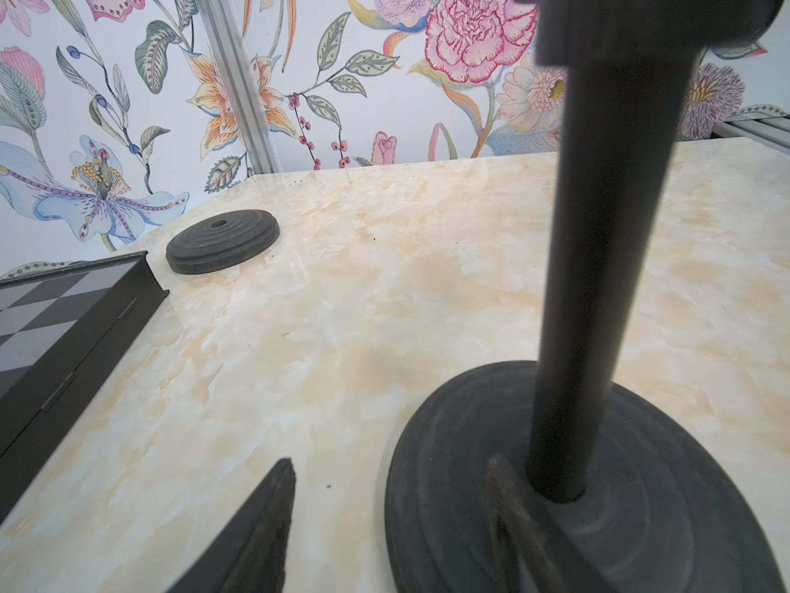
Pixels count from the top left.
> Which way do you shift the gripper sideways to narrow the gap between it and the black ribbed disc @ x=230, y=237?
Options: left | right
left
> gripper close to the chessboard @ x=26, y=342: should it move right or left to back off?
Options: right | left
right
> After a forward step of 10 centimetres, would the gripper's fingertips sit short of the black ribbed disc?
Options: Yes | No
Yes
> With the chessboard @ x=26, y=342 as the fixed target, is the black ribbed disc moved down or up in the image?
Options: up | down
down
